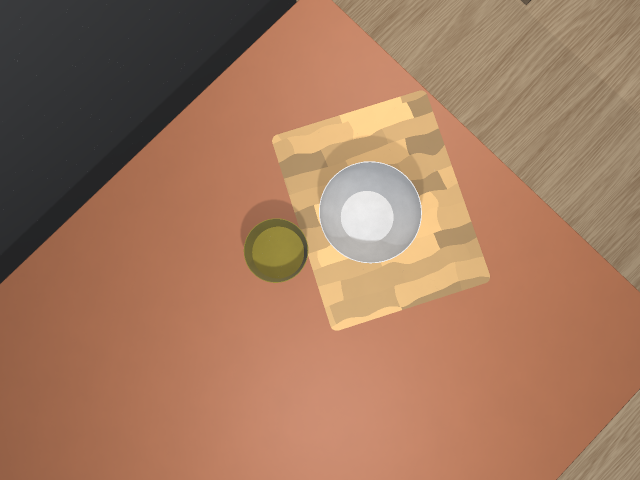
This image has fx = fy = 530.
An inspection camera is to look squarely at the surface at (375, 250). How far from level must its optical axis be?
36 degrees.
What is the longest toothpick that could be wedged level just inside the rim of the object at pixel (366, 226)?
7.6 in.
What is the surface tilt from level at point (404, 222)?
55 degrees.
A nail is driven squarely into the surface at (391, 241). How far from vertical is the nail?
54 degrees.
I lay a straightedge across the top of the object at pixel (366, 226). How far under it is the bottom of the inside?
2.7 in.
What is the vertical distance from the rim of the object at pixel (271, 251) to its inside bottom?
2.1 in.
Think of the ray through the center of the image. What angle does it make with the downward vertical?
6 degrees.
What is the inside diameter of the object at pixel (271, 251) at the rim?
4.8 in.
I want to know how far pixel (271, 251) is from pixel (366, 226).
7.9 in.
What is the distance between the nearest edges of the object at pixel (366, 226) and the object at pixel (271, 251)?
1.5 in.
